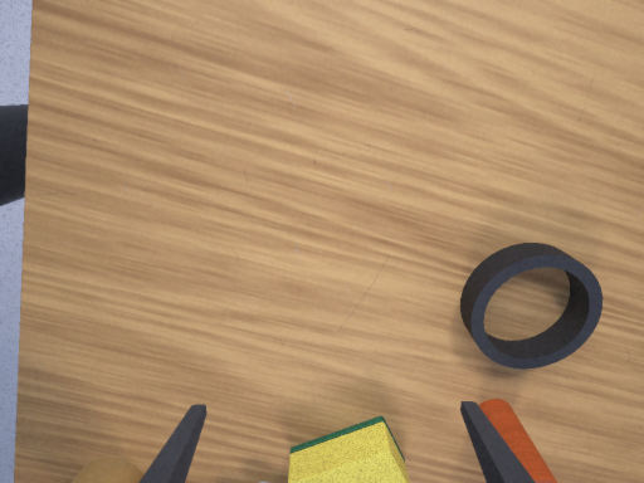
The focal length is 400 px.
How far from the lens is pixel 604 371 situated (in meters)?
0.342

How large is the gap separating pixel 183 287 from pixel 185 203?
0.220 feet

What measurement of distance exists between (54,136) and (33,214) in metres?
0.061

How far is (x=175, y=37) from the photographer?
250 mm

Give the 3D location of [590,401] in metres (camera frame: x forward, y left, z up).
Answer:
(0.353, -0.234, -0.140)

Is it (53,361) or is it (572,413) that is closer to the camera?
(53,361)

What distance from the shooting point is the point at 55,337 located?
0.324 m

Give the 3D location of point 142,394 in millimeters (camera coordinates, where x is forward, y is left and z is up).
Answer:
(344, 152, -130)

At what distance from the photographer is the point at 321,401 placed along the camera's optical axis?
349 millimetres

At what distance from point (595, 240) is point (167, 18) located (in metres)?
0.330

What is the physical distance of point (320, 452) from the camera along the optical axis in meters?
0.347

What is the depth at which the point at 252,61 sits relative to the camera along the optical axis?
255 mm

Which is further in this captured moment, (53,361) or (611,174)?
(53,361)

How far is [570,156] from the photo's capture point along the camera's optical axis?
0.278 metres

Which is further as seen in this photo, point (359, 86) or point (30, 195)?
point (30, 195)

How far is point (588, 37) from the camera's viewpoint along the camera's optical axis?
25.2 cm

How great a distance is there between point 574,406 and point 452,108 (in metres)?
0.283
